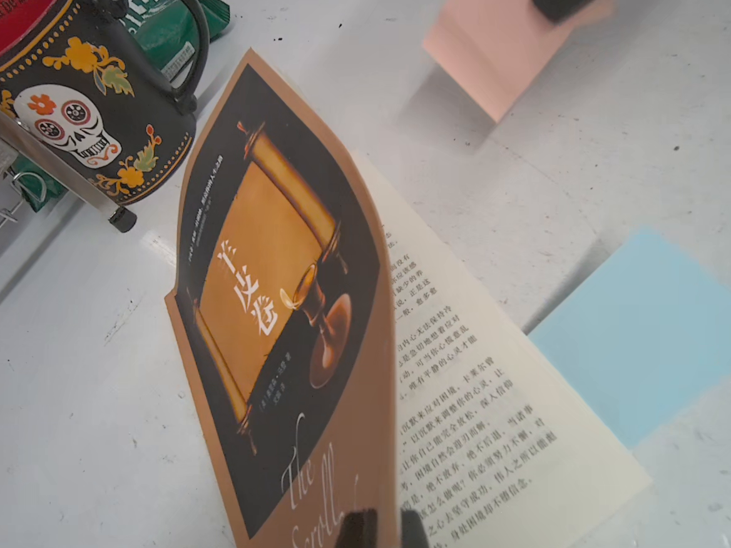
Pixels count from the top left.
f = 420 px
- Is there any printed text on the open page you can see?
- Yes, the page is covered with lines of printed text.
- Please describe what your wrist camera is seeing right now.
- A paperback with a dark and brown cover lies partly open on a scuffed white surface, showing a page of printed Chinese text. A black mug with a skull and flowers stands at the upper left, near something green and shiny. There is also a light blue square of paper on the right and a pink one near the top.
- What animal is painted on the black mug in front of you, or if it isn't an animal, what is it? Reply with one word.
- Skull
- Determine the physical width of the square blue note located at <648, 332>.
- 6.8 cm.
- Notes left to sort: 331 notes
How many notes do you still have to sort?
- 331 notes
